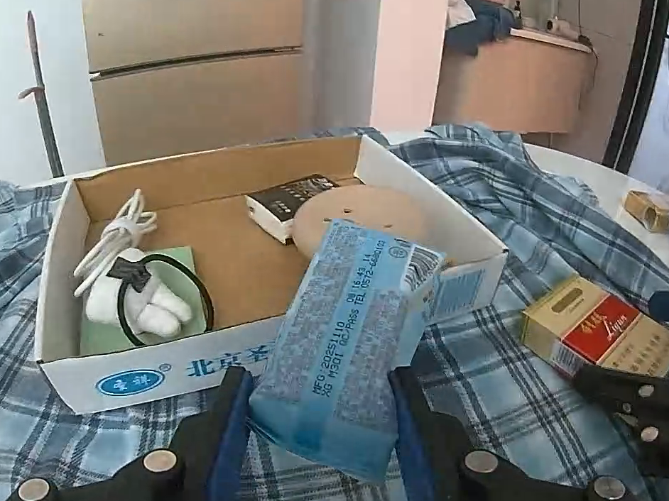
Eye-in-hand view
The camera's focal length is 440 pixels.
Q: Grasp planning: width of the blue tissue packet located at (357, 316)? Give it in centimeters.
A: 3.5 cm.
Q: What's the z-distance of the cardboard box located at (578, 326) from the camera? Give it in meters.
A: 0.204 m.
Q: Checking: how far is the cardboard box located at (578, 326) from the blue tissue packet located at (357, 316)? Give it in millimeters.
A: 154 mm.
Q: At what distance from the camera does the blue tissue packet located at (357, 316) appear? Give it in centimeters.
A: 12.2 cm.
